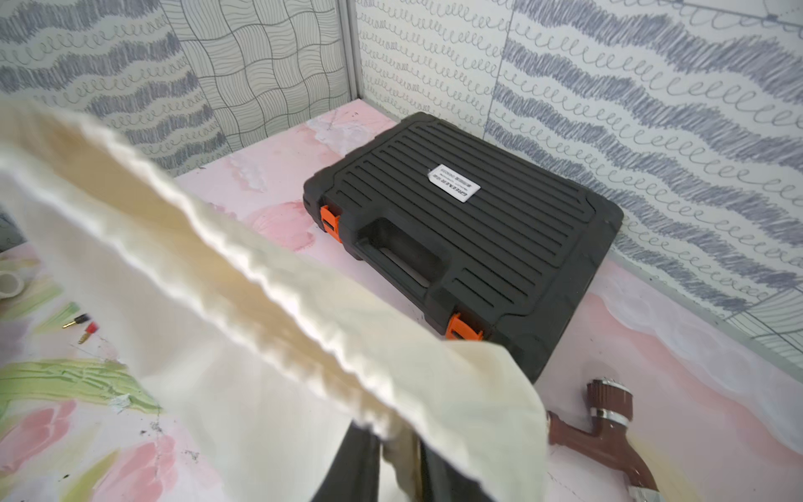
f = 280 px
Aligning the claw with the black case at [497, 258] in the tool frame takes 11.2 cm to the right and 6.8 cm down.
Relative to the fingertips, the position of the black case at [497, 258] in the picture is higher.
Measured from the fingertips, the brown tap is 28.7 cm away.
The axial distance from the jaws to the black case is 21.8 cm.
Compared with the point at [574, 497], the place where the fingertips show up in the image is higher.
